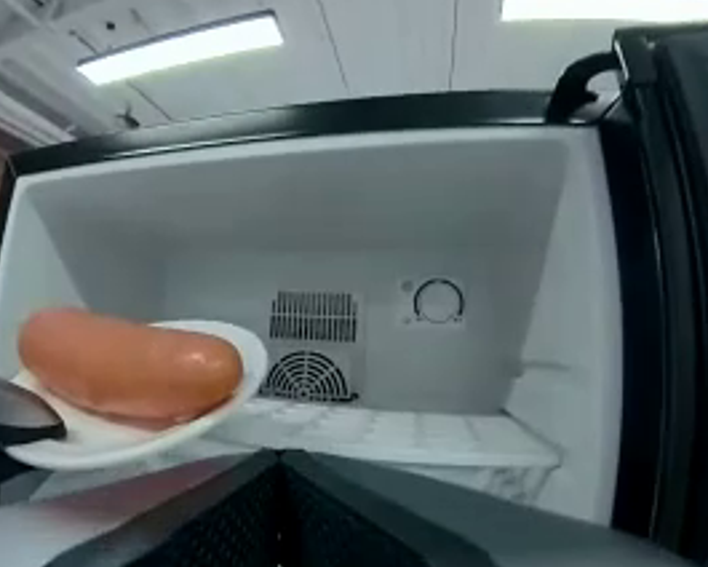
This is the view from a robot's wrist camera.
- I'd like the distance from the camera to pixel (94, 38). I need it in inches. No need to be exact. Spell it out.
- seventy-four inches
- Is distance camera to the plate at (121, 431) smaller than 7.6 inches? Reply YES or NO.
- YES
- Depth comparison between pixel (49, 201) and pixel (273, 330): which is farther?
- pixel (273, 330)
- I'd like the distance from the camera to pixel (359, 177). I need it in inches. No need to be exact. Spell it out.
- nine inches
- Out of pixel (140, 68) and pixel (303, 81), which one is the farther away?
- pixel (303, 81)
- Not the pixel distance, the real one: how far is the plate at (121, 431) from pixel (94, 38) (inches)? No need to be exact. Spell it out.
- one hundred nine inches
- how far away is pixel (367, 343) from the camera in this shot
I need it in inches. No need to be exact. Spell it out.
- fifteen inches
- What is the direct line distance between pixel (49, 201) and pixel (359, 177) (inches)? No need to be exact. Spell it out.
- nine inches
